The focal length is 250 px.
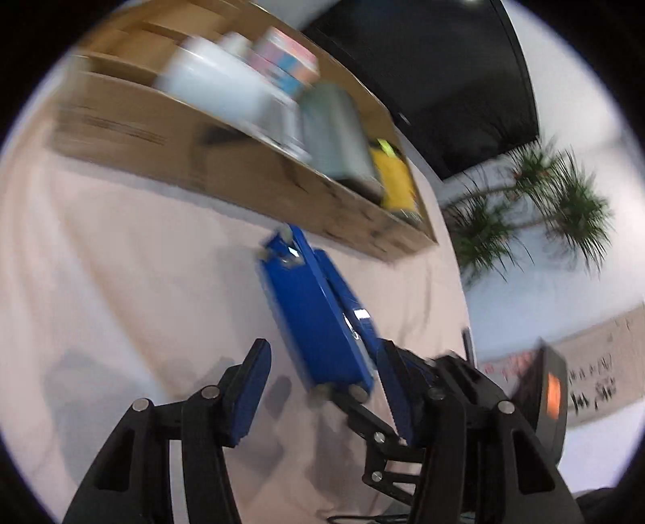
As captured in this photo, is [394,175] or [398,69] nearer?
[394,175]

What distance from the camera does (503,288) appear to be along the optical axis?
50.88 inches

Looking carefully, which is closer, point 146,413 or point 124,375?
point 146,413

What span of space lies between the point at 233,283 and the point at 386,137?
0.400 m

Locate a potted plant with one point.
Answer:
(536, 201)

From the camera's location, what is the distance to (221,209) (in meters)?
0.195

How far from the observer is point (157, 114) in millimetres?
97

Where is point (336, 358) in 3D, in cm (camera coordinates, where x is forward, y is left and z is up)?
(17.6, -1.0, -6.1)

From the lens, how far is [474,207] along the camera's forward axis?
118.2cm

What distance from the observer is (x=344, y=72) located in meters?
0.350

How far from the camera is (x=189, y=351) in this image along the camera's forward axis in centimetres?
14.7

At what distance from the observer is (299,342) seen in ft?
0.652

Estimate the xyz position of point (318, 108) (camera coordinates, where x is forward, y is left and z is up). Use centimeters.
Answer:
(23.0, 0.5, 18.3)

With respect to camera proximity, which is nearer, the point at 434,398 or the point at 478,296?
the point at 434,398

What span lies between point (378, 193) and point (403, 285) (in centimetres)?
20.9

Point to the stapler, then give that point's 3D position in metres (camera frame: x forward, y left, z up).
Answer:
(314,318), at (0.180, 0.006, -0.032)

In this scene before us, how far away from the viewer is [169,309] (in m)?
0.148

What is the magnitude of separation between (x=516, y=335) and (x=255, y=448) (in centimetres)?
174.0

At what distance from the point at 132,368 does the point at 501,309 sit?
1759 millimetres
